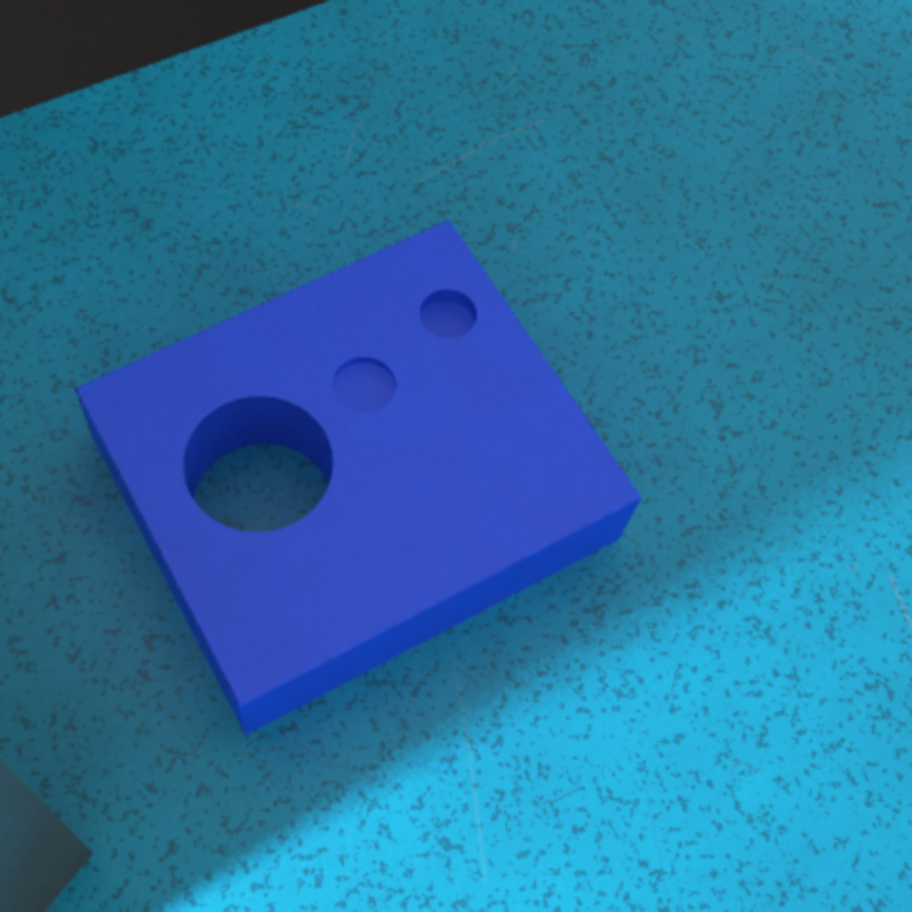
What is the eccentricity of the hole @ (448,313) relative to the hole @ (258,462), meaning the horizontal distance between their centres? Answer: 7 centimeters
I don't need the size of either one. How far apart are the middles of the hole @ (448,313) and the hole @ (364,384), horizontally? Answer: 3 centimeters
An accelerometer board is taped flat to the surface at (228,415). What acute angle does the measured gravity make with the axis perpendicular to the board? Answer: 90°
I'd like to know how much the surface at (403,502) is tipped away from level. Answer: 0°
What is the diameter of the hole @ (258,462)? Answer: 4 centimeters
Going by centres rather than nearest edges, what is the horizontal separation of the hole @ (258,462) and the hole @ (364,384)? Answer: 4 centimeters
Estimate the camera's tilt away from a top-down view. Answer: 26°
